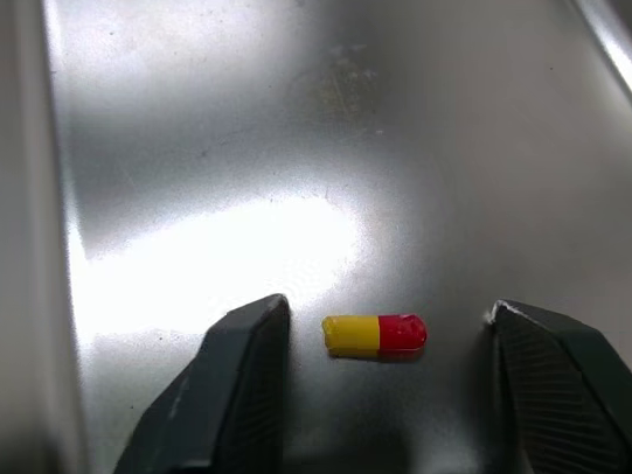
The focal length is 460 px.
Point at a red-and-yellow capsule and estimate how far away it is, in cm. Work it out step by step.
Location: (351, 335)
Opposite edges: (325, 336), (425, 335)
Apparent size = √((425 - 325)² + (336 - 335)²) = 100 px
Physical size ≈ 2.2 cm
Distance = focal length × physical size / apparent size = 460 × 2.2 / 100 = 10.1 cm
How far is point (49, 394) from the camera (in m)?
0.095
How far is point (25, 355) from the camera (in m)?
0.097
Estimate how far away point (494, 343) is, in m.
0.106
